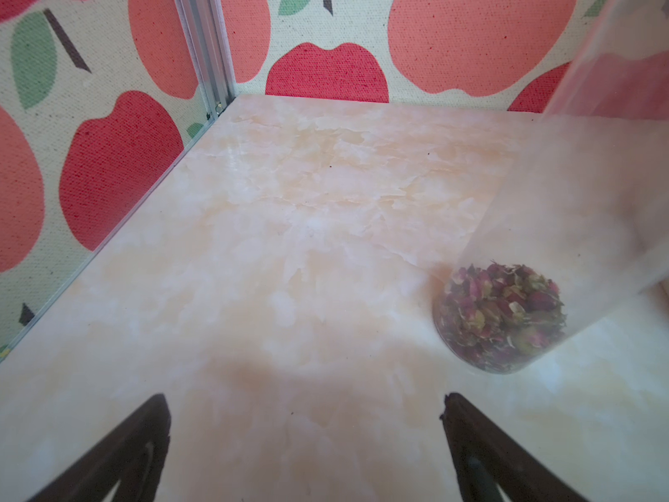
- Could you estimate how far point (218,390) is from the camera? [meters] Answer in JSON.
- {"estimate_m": 0.147}
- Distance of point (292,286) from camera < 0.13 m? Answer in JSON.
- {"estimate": false}
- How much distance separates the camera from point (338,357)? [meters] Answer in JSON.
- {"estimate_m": 0.161}
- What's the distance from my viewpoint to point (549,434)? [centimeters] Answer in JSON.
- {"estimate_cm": 14.5}
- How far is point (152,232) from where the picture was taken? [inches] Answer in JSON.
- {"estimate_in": 8.6}
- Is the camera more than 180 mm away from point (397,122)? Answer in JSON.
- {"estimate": true}
